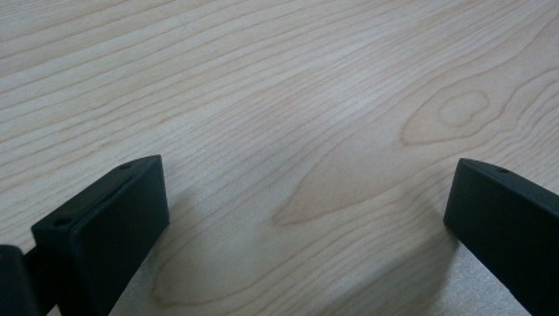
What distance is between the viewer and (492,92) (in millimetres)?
118

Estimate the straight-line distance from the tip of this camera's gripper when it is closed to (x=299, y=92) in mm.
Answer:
35

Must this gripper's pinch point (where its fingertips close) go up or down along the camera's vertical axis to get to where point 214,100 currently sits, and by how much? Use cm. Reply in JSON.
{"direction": "up", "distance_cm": 3.1}

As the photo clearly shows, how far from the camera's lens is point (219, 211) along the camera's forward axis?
9.8 cm

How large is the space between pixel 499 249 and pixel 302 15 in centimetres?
12.2

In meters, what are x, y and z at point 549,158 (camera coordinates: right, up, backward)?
(0.100, 0.000, -0.106)

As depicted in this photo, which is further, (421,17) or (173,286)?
(421,17)

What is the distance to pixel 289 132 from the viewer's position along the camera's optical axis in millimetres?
110

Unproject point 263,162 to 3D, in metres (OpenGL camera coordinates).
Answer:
(-0.006, -0.002, -0.105)

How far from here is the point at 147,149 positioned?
107mm

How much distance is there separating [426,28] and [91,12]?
16.0 centimetres

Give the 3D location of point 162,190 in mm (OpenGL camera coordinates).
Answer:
(-35, -9, -85)

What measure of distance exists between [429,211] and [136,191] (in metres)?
0.092

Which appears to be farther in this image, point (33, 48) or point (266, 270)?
point (33, 48)

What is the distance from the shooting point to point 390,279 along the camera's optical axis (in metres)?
0.089

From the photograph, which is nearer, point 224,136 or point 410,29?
point 224,136

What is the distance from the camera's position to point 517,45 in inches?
5.10

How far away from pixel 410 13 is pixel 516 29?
4.9cm

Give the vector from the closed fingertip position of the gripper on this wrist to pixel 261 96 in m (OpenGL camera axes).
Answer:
(-0.017, 0.033, -0.003)

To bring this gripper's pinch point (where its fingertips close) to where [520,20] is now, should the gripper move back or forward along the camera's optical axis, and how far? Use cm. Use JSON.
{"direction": "forward", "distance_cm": 2.3}

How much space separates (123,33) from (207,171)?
8.3cm

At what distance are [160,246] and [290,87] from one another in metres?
0.077

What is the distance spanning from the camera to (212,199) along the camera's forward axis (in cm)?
9.9

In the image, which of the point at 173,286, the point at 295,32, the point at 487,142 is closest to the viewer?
the point at 173,286

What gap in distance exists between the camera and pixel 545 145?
10.8cm

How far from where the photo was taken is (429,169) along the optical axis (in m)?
0.104

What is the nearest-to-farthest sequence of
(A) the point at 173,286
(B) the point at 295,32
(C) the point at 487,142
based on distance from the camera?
(A) the point at 173,286
(C) the point at 487,142
(B) the point at 295,32
